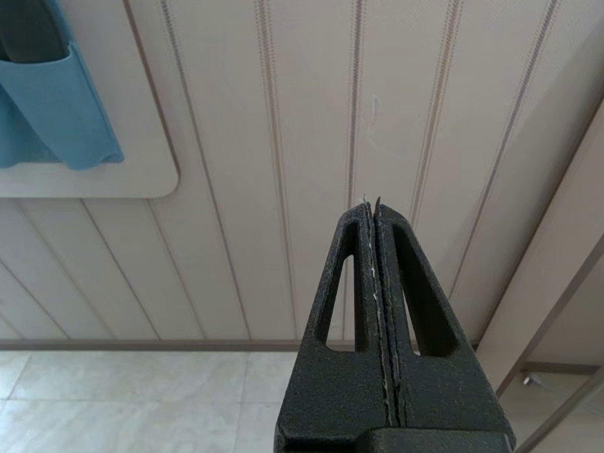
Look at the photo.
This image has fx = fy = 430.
From the camera's point of view, which is nearer: the point at x=170, y=319 or the point at x=511, y=96?
Answer:
the point at x=511, y=96
From the camera's point of view, which is nearer: the point at x=248, y=156 or the point at x=4, y=411?
Answer:
the point at x=248, y=156
How far away from the viewer does the point at x=295, y=89 sit? Roughly is fine.
Answer:
roughly 62 centimetres
